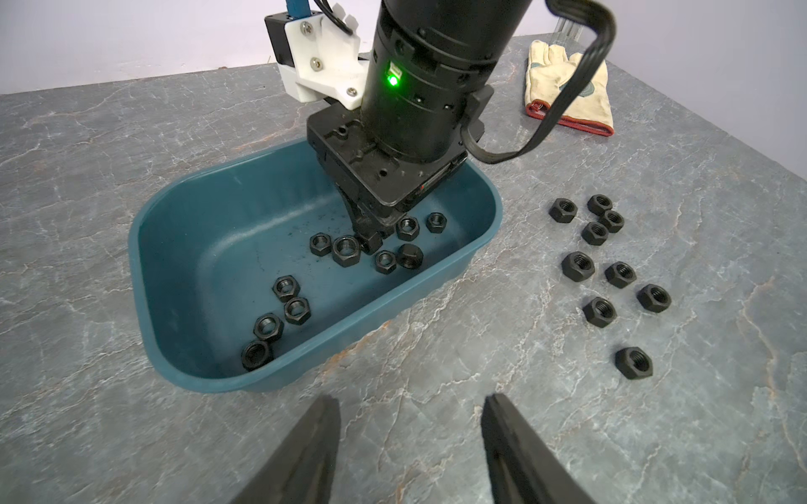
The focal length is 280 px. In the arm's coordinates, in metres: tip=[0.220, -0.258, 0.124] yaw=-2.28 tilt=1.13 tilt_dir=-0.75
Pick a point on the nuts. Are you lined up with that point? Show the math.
Nuts: pixel (621, 276)
Spot straight below the gripper: (390, 443)
Gap right in the image ≈ 0.209 m
Gap up in the image ≈ 0.123 m
Image right, in the arm's axes = (cos(yaw), sin(yaw)) = (cos(-2.28), sin(-2.28)) = (-0.651, -0.759)
Image up, in the arm's axes = (-sin(yaw), cos(yaw)) = (0.759, -0.651)
Move = gap right × image right + gap up × image up = 0.209 × (-0.651, -0.759) + 0.123 × (0.759, -0.651) = (-0.043, -0.239) m
Goal = tip + move = (0.220, -0.258) + (-0.043, -0.239) = (0.177, -0.497) m
Length of the move = √((-0.043)² + (-0.239)²) = 0.243 m
Lined up (within 0.02 m)? 0.243 ≥ 0.02, so no
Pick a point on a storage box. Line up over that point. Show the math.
Storage box: pixel (316, 351)
Spot straight below the gripper: (390, 443)
Gap right in the image ≈ -0.047 m
Gap up in the image ≈ 0.038 m
Image right, in the arm's axes = (cos(yaw), sin(yaw)) = (cos(-2.28), sin(-2.28)) = (-0.651, -0.759)
Image up, in the arm's axes = (-sin(yaw), cos(yaw)) = (0.759, -0.651)
Move = gap right × image right + gap up × image up = -0.047 × (-0.651, -0.759) + 0.038 × (0.759, -0.651) = (0.059, 0.011) m
Goal = tip + move = (0.220, -0.258) + (0.059, 0.011) = (0.279, -0.247) m
Length of the move = √(0.059² + 0.011²) = 0.060 m
Lined up already (within 0.02 m)? 0.060 ≥ 0.02, so no
